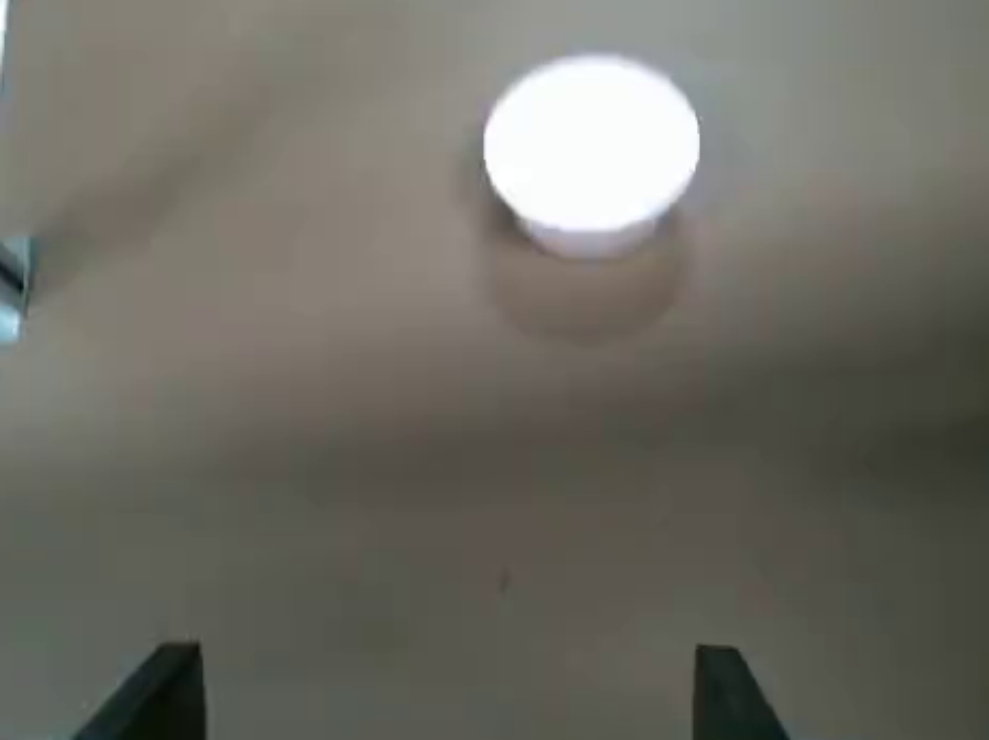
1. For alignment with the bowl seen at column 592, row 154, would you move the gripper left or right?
right
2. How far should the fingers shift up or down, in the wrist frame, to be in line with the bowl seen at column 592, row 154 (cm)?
14.0 up
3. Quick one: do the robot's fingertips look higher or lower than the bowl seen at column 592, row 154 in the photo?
lower
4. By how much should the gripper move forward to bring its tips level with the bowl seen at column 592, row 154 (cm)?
33.1
